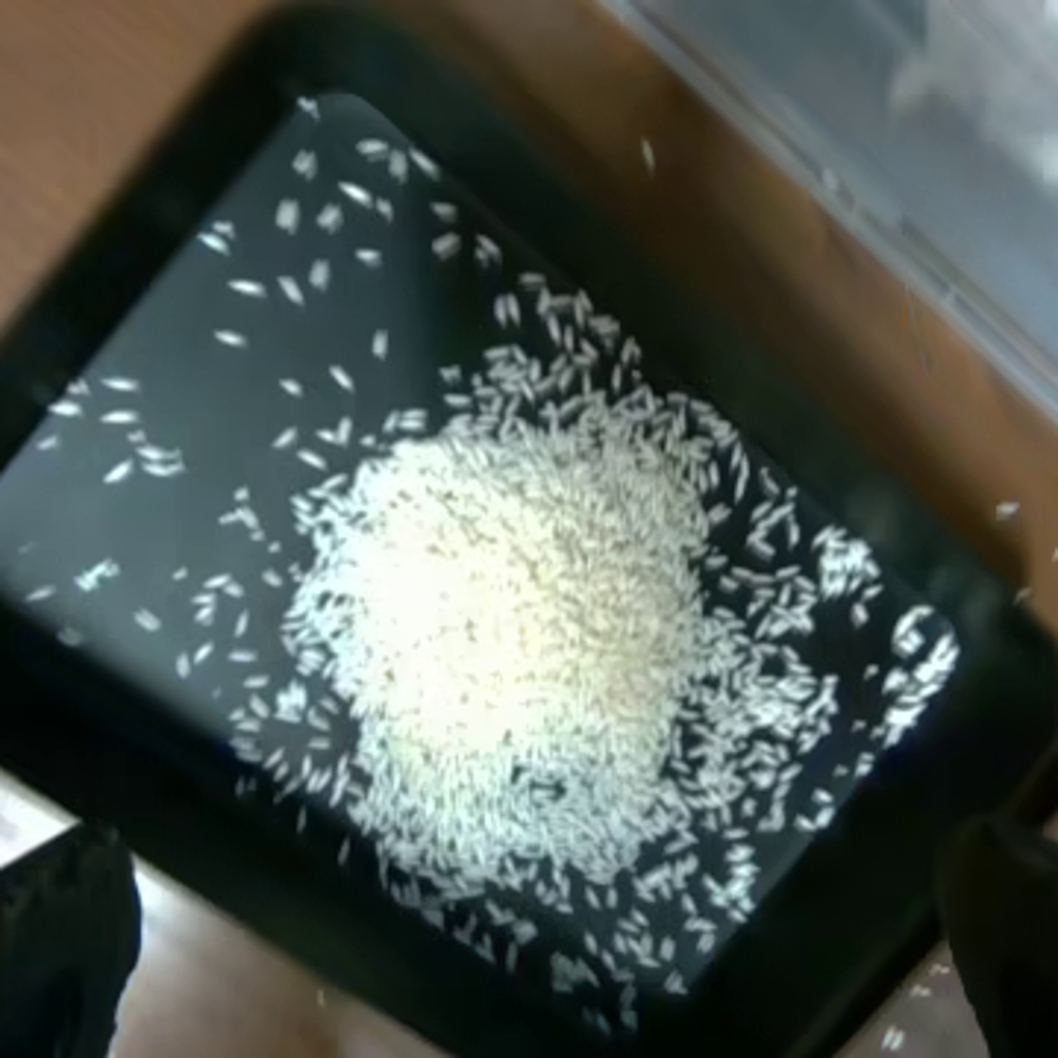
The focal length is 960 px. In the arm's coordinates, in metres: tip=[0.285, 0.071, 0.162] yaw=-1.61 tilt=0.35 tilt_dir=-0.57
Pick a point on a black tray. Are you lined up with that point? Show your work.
Black tray: at (77, 724)
Going straight down, the gripper lands at: (413, 559)
Offset right in the picture ~ -0.089 m
Offset up in the picture ~ -0.042 m
Picture right, in the arm's axes = (cos(yaw), sin(yaw)) = (cos(-1.61), sin(-1.61)) = (-0.039, -0.999)
Picture up, in the arm's axes = (-sin(yaw), cos(yaw)) = (0.999, -0.039)
Move = offset right * picture right + offset up * picture up = -0.089 * (-0.039, -0.999) + (-0.042) * (0.999, -0.039) = (-0.038, 0.091) m
Goal = tip + move = (0.285, 0.071) + (-0.038, 0.091) = (0.247, 0.162) m
Distance to move = sqrt((-0.038)**2 + 0.091**2) = 0.099 m
Lined up (within 0.02 m)? 0.099 >= 0.02, so no
